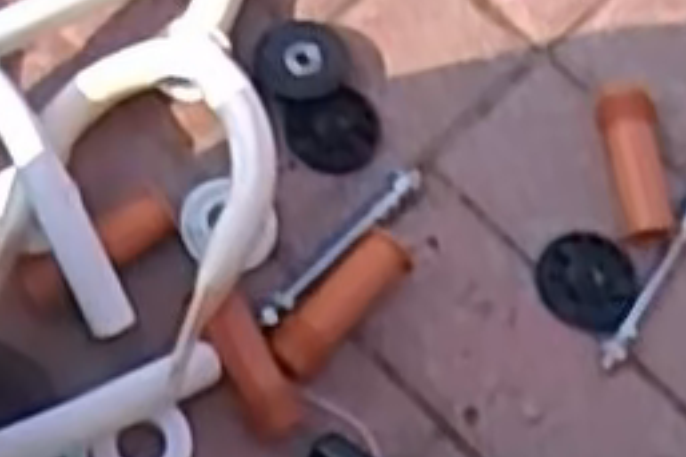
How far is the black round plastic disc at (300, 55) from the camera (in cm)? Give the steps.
Edges: (252, 61), (348, 61)
True size ≈ 5.3 cm
Size in pixels = 348 − 252 = 96 px
Focal length ≈ 1660 px
Depth = focal length × true size / size in pixels = 1660 × 5.3 / 96 = 91.6 cm
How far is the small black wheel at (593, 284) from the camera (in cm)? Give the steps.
Edges: (538, 256), (634, 304)
True size ≈ 5.7 cm
Size in pixels = √((634 − 538)² + (304 − 256)²) = 107 px
Depth = focal length × true size / size in pixels = 1660 × 5.7 / 107 = 88.4 cm
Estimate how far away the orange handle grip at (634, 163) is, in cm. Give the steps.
Edges: (619, 84), (651, 240)
True size ≈ 8.6 cm
Size in pixels = √((651 − 619)² + (240 − 84)²) = 159 px
Depth = focal length × true size / size in pixels = 1660 × 8.6 / 159 = 89.8 cm
